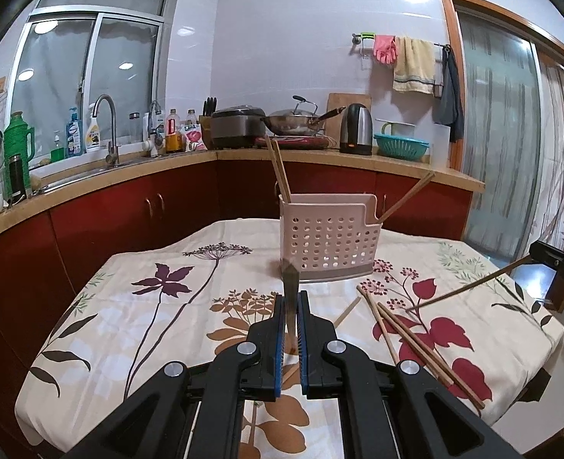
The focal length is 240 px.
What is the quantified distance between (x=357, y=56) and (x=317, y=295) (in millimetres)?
1403

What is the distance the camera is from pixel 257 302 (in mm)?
361

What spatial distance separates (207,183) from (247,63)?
104.3 cm

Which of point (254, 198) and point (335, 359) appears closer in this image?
point (335, 359)

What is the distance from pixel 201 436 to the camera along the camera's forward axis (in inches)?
1.53

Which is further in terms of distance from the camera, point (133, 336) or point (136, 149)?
point (136, 149)

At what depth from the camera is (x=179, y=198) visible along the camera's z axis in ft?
2.97

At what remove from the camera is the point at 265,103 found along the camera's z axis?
4.723 ft

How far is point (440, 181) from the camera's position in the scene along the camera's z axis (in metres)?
0.67

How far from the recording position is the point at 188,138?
1.18 m

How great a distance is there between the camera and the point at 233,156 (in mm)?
1025

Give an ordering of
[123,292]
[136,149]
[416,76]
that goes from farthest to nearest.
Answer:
1. [136,149]
2. [416,76]
3. [123,292]

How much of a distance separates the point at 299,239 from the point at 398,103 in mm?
1200

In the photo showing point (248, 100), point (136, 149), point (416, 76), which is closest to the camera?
point (416, 76)

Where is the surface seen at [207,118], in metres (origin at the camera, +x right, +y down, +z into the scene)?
(-0.449, -0.664, 1.251)

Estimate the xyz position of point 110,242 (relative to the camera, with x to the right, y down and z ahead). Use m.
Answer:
(-0.572, 0.035, 0.633)

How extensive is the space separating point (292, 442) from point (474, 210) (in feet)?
5.78

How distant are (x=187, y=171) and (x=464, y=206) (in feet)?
3.60

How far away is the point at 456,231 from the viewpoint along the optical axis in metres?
0.70

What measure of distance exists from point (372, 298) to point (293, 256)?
15.5 cm

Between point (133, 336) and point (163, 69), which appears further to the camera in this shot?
point (163, 69)

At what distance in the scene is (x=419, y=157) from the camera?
0.96 meters

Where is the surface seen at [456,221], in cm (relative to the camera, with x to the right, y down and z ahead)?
(64.0, -3.7, 69.5)
